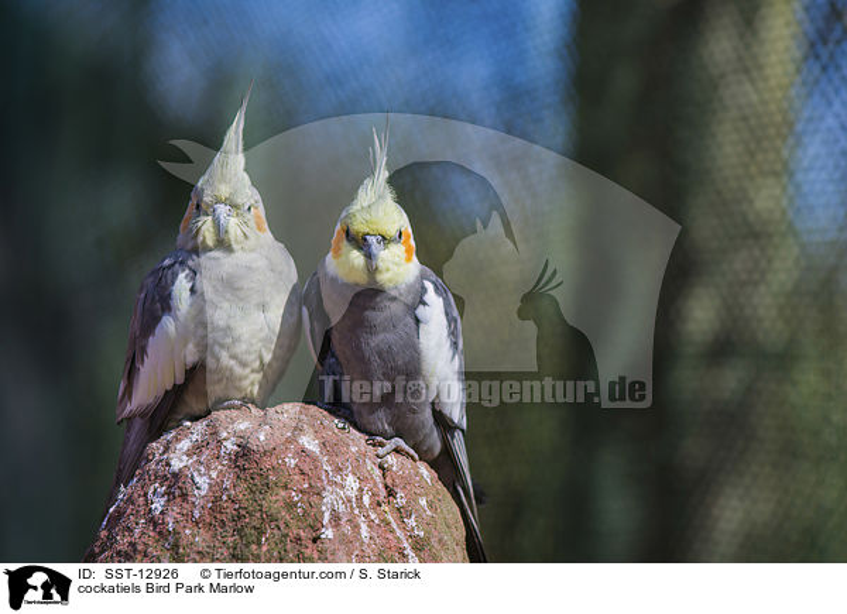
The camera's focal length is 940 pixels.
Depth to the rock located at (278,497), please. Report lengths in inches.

Depth: 16.0 in.

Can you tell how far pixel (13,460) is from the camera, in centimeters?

It's 59.8 cm away.

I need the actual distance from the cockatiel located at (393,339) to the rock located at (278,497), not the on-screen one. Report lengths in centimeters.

I'd say 10.1 cm.

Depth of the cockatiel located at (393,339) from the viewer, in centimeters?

The cockatiel located at (393,339) sits about 46.6 cm away.

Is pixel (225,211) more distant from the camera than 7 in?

yep

